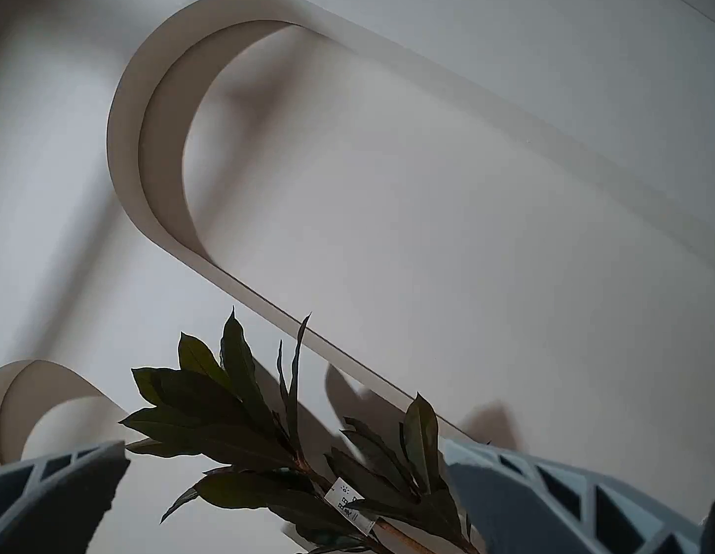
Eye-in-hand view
Prompt: I'm checking: the tall plant at <288, 476> further than 2 m from the camera? Write 1 for yes and 0 for no.
Response: 0

Prompt: does point <71, 266> sit further than 3 m away from the lens
Write 1 for yes and 0 for no.
Response: 0

Prompt: If I'm looking through this camera, how far away is point <625, 153>? Measure in m. Digits only.
Response: 1.19

Prompt: Less than 0.7 m between the lens and point <118, 340>? Write 1 for yes and 0 for no.
Response: 0

